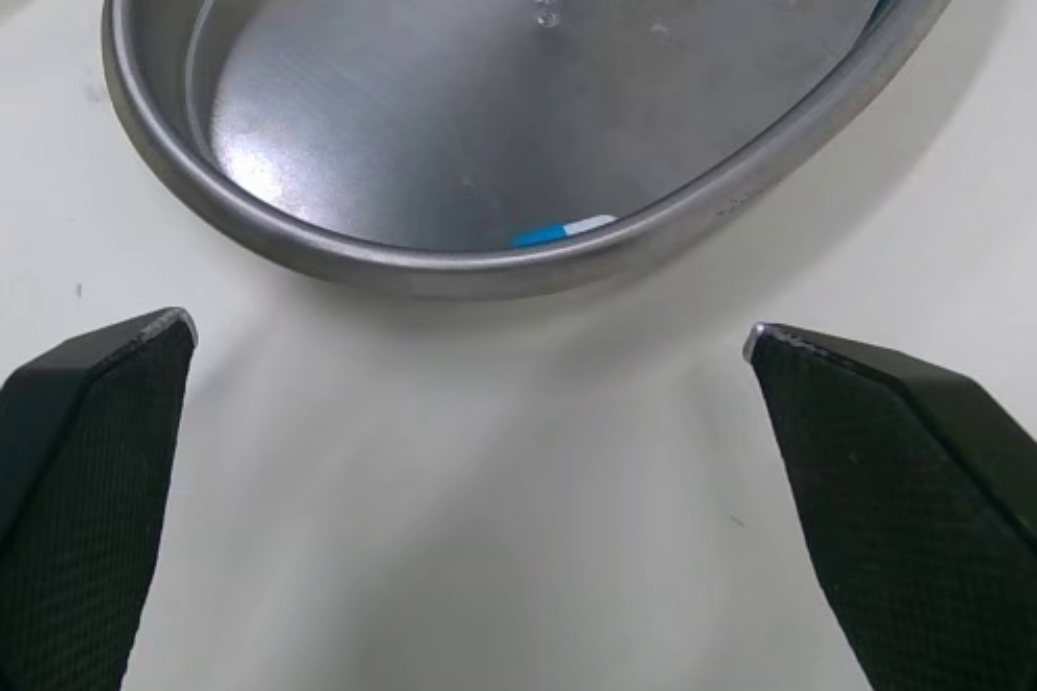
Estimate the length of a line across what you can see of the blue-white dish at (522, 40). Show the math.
Physical span ≈ 12.0 cm
Opposite edges: (103, 40), (919, 40)
Apparent span = 919 - 103 = 816 px
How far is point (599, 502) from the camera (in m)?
0.12
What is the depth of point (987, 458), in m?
0.07
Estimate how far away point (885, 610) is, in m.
0.07
